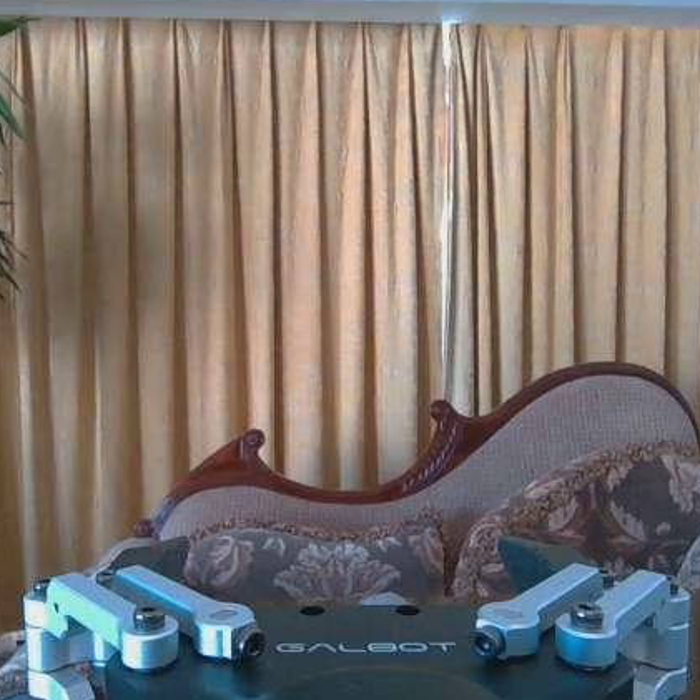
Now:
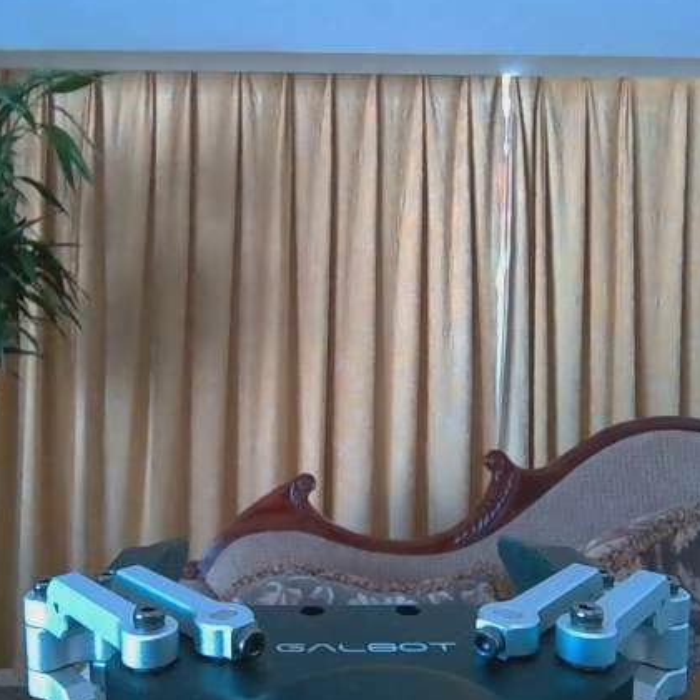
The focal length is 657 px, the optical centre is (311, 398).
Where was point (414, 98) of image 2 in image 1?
[355, 47]
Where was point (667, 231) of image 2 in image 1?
[604, 181]
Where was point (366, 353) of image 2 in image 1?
[313, 308]
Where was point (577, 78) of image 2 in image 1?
[516, 26]
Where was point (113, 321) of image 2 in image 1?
[54, 282]
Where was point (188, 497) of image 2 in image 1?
[140, 458]
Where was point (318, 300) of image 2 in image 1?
[263, 255]
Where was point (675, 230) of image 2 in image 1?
[612, 180]
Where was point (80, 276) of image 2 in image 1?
[16, 236]
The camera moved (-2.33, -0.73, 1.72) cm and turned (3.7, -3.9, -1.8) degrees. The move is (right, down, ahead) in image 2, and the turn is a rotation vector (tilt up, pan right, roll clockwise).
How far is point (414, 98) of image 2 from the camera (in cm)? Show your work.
Same point in image 1: (355, 47)
Lens distortion: small
Corrected for the turn = (355, 47) rotated by (-3.7, 3.9, 1.8) degrees = (408, 100)
Disparity in x = 408 - 414 = -6 px, too small to triangulate
Depth by eye ≈ 247.4 cm
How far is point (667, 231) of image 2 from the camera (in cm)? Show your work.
Same point in image 1: (604, 181)
Lens distortion: small
Corrected for the turn = (604, 181) rotated by (-3.7, 3.9, 1.8) degrees = (659, 231)
Disparity in x = 659 - 667 = -8 px, too small to triangulate
Depth by eye ≈ 248.3 cm
